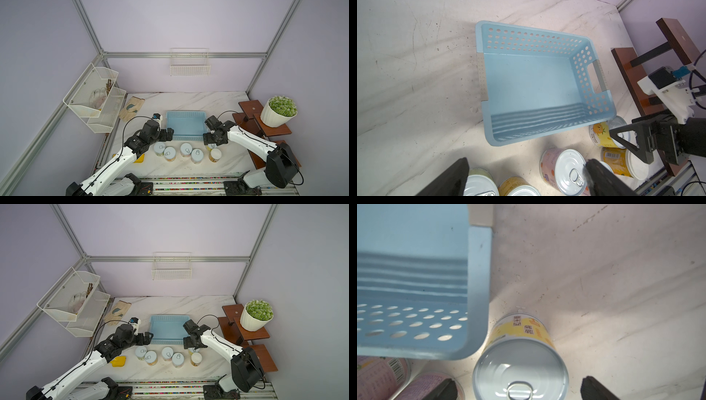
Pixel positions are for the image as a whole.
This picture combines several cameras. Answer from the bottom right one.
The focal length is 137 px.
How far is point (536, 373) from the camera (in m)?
0.11
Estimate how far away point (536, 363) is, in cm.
10.4
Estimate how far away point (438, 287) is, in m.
0.15
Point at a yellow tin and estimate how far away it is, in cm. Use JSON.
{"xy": [521, 356], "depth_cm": 10.4}
